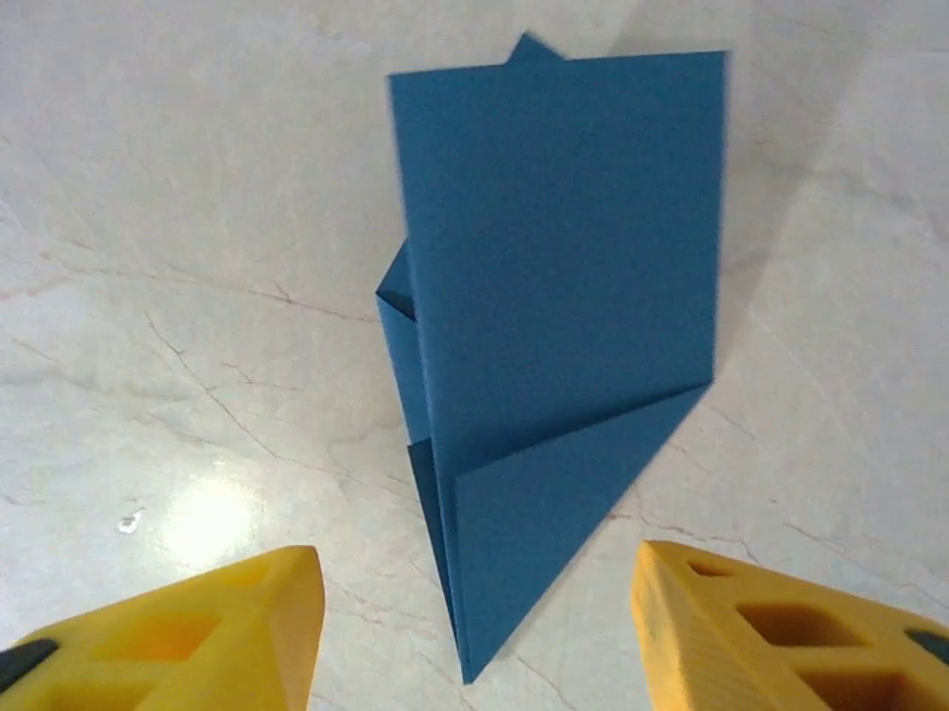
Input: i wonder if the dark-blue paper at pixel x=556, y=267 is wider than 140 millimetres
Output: No.
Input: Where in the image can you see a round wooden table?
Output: No round wooden table visible.
